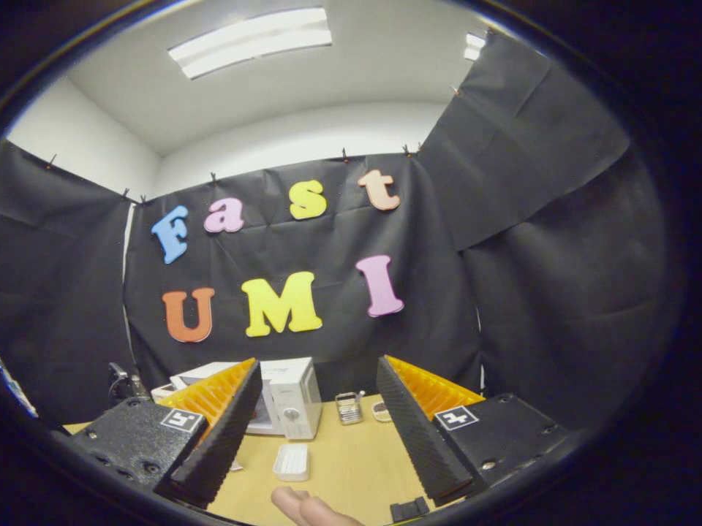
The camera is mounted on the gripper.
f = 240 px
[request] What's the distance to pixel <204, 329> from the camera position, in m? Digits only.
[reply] 0.968
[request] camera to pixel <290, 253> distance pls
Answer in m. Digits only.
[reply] 1.124
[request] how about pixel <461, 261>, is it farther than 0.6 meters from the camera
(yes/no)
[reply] yes
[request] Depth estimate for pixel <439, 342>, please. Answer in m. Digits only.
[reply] 1.047
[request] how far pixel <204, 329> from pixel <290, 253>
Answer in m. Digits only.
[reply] 0.627
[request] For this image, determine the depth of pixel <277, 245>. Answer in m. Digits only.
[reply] 1.124
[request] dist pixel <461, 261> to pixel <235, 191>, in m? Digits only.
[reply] 1.317
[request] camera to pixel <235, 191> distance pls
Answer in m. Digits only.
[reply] 1.184
